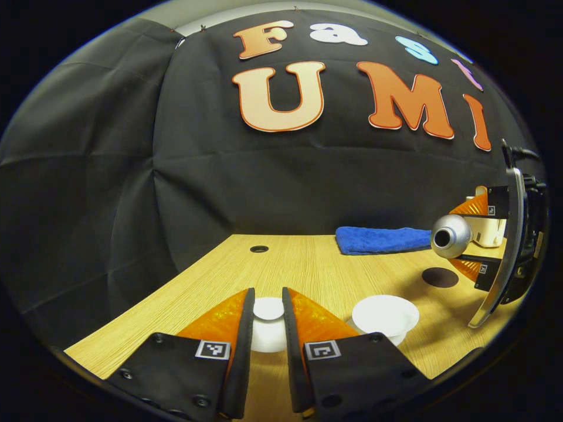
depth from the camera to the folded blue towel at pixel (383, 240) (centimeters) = 50.6
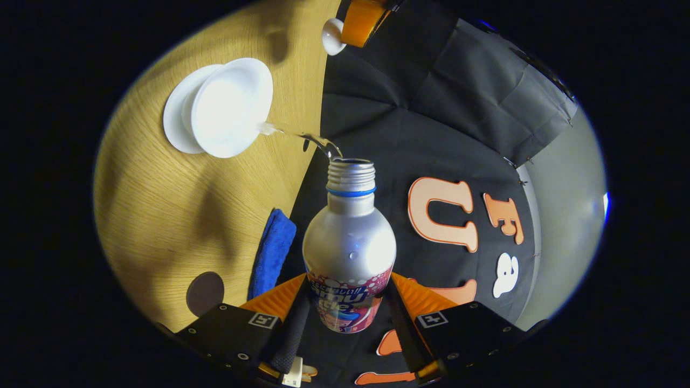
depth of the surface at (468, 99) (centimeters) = 46.8
